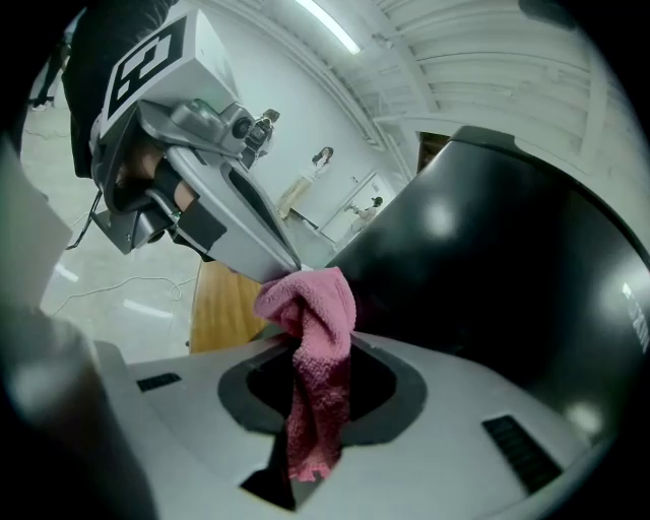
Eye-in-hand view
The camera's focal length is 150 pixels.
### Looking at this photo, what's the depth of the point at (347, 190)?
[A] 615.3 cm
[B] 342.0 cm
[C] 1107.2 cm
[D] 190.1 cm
B

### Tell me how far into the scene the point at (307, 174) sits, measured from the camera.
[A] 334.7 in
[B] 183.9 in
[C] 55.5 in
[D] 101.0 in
D

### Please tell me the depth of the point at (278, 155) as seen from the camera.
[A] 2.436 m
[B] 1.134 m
A

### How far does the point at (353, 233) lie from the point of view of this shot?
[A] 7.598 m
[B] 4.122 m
B

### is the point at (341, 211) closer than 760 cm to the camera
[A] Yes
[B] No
A

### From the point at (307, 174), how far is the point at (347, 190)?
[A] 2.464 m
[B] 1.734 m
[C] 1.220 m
C

